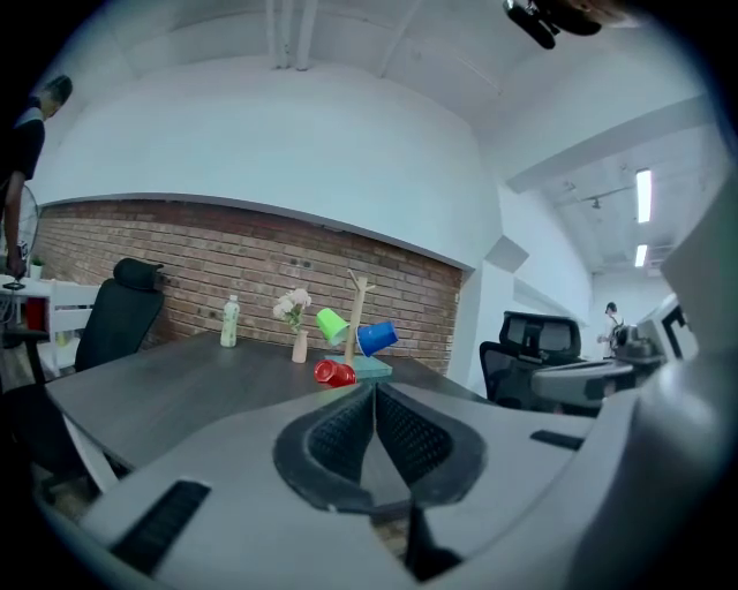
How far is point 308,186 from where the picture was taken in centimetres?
77.5

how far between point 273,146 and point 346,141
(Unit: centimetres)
42.5

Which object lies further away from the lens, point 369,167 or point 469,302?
point 469,302

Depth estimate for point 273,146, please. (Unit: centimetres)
71.1

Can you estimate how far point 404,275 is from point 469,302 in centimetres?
51.3

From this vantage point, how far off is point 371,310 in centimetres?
100.6

